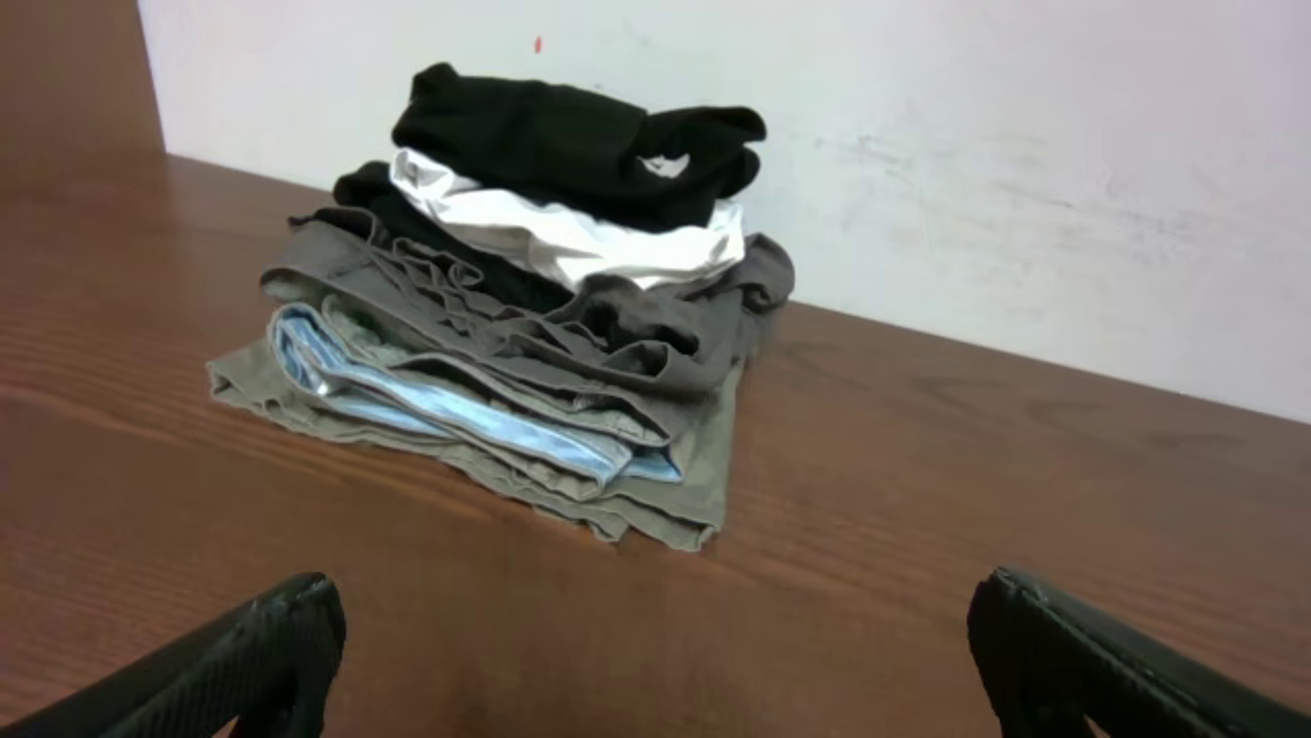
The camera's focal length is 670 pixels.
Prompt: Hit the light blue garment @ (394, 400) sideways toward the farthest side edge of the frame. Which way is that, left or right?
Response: Right

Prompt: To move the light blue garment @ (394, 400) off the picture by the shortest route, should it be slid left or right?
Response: Left

